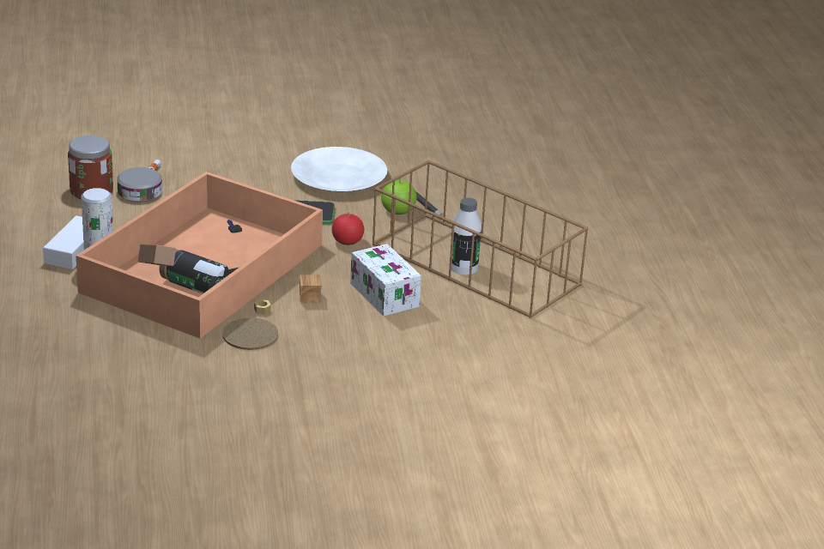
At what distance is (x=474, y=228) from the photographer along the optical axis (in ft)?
10.162

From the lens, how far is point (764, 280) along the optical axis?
3177mm

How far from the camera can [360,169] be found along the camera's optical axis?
11.378ft

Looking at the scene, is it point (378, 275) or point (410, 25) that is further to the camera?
point (410, 25)

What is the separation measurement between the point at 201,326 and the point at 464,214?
51.9cm

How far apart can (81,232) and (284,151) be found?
1.788 ft

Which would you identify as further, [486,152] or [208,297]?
[486,152]

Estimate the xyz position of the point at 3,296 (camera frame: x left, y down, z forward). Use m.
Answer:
(0.705, 0.038, 3.005)

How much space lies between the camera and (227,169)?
3.449 m

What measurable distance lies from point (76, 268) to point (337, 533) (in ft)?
2.575

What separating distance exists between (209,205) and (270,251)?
11.81 inches

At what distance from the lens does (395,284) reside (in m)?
2.987

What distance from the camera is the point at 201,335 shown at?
9.586ft

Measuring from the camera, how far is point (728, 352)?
9.721 feet

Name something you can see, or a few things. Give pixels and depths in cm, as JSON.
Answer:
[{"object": "block", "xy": [65, 245], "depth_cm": 309.6}, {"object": "jar", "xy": [194, 272], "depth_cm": 300.6}]

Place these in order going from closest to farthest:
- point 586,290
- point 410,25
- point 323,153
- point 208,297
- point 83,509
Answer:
point 83,509
point 208,297
point 586,290
point 323,153
point 410,25

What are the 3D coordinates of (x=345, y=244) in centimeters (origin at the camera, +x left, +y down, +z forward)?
(12.2, -5.4, 320.4)

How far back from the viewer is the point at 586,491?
2614mm
